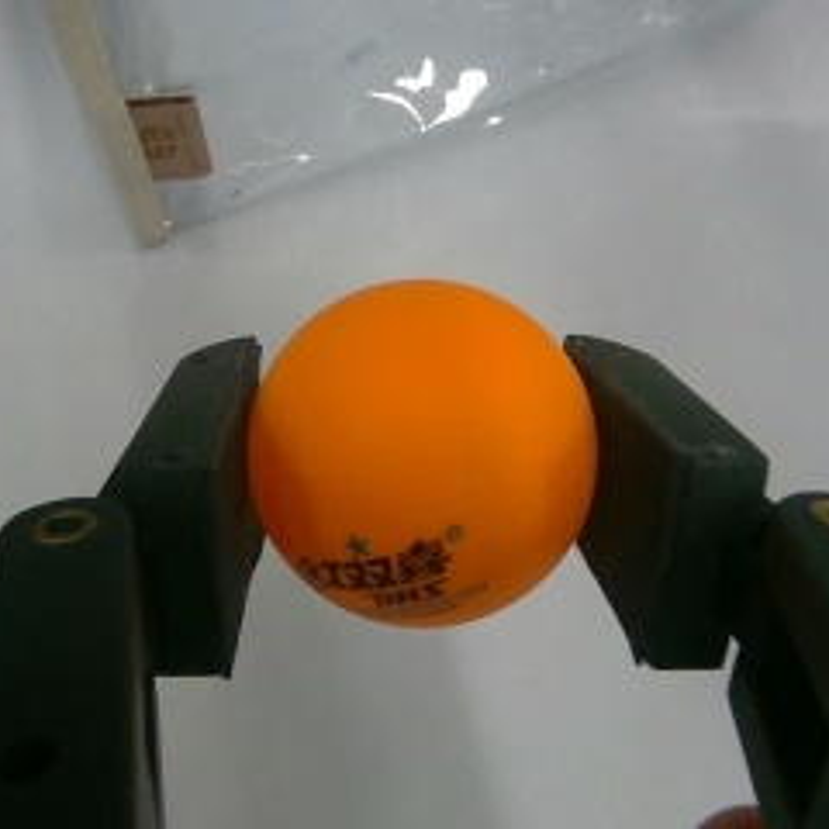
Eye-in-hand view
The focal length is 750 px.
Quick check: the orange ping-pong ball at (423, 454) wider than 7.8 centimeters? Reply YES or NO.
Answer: NO
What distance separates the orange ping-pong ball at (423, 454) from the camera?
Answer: 0.082 meters
